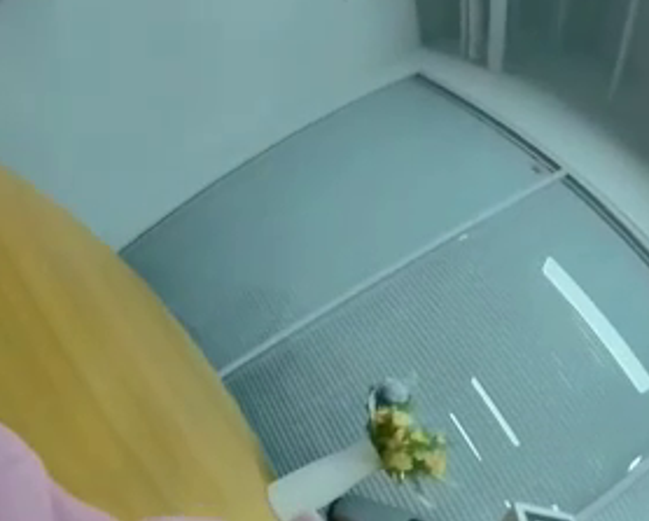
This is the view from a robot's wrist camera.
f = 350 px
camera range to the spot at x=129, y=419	13in
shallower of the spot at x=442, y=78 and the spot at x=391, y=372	the spot at x=391, y=372
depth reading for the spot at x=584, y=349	42in
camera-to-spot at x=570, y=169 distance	61in
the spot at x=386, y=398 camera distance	24in
